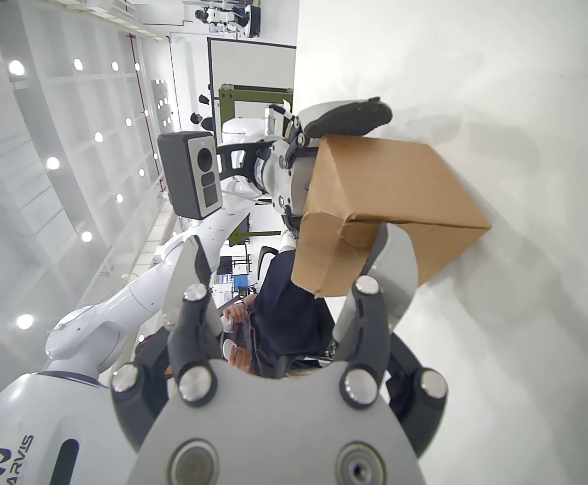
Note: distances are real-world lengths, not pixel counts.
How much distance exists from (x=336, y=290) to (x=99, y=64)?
730.6 cm

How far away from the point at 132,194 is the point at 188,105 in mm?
2941

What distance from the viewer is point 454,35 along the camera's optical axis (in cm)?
12.2

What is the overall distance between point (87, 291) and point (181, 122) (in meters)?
4.924

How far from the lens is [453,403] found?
0.146 metres

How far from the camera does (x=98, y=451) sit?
0.278 metres

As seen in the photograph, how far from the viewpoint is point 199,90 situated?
588.0cm

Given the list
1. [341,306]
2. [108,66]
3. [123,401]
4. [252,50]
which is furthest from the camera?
[108,66]

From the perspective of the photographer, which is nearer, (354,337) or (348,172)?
(354,337)

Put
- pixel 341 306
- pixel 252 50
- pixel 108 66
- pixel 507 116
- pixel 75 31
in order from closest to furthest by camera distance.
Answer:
pixel 507 116
pixel 341 306
pixel 252 50
pixel 75 31
pixel 108 66

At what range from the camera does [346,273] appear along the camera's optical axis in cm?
14.0

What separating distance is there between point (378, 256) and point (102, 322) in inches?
22.46

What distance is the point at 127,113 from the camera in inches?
221.81

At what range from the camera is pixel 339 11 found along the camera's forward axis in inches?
9.69

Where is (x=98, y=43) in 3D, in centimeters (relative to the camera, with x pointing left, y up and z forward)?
(421.6, 436.1, 448.7)

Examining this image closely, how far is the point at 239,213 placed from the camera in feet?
1.247

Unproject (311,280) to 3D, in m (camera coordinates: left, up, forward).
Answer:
(-0.018, -0.032, 0.153)

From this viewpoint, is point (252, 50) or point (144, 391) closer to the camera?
point (144, 391)

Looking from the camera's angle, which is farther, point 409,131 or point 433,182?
point 409,131

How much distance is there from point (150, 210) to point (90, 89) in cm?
313.5

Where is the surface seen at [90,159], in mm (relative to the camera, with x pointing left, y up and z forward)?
(4234, 1669, 4586)

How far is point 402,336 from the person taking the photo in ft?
0.652

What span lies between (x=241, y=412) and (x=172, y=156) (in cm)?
16.3
